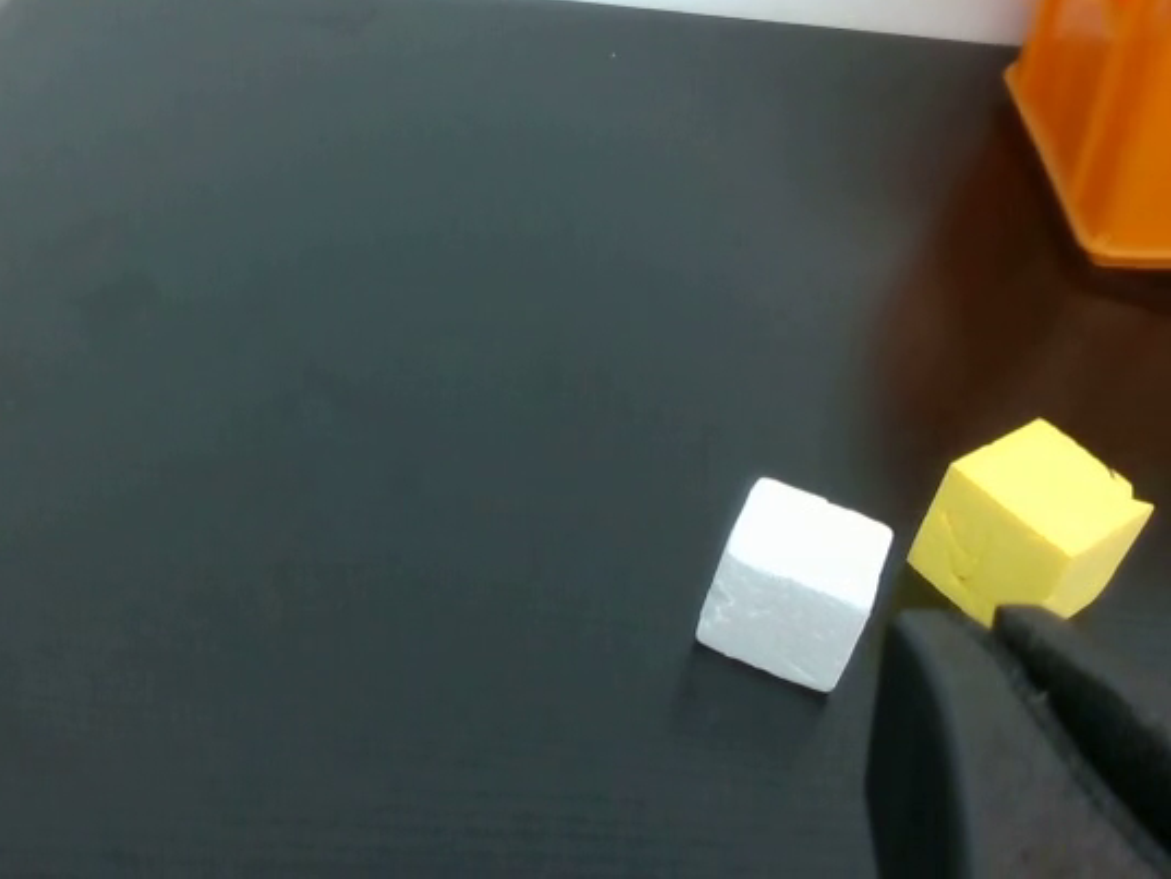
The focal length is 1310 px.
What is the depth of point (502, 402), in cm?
41.1
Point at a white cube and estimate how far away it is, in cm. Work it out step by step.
Location: (794, 581)
Endpoints: (762, 671), (827, 502)
Size in the image = √((827 - 762)² + (671 - 502)²) = 181 px
Physical size ≈ 4.7 cm
Distance from the camera = focal length · physical size / size in the image = 1310 · 4.7 / 181 = 34.0 cm
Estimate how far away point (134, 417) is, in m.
0.391
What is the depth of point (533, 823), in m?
0.304
